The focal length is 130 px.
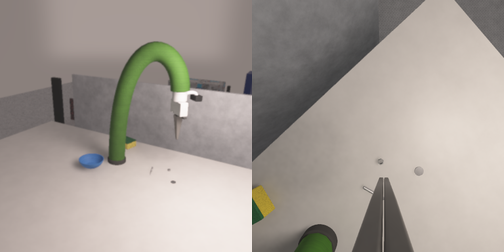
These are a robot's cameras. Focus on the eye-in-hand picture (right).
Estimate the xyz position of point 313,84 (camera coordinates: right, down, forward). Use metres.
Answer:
(-0.338, -0.223, 0.704)

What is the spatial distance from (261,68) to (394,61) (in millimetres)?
435

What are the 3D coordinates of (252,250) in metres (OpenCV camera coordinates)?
(-0.319, 0.315, 0.344)

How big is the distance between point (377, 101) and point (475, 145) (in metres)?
0.268

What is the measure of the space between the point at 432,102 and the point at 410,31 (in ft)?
0.586

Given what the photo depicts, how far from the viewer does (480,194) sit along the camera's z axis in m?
0.322

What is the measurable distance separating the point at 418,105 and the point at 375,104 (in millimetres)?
106

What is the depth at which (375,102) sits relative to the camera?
0.320 metres

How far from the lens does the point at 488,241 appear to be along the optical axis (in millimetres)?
326

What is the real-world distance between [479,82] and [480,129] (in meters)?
0.118

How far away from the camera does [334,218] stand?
1.099 ft

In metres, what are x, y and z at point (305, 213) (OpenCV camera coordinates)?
(-0.182, 0.219, 0.337)

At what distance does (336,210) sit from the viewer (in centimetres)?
33.4

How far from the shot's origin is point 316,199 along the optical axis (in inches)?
13.16

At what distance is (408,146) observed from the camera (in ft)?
1.057

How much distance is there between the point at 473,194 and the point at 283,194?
48.1cm

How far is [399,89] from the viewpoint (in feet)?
1.041

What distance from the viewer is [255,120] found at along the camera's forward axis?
24.01 inches

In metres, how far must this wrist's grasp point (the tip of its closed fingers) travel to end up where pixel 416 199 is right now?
0.215
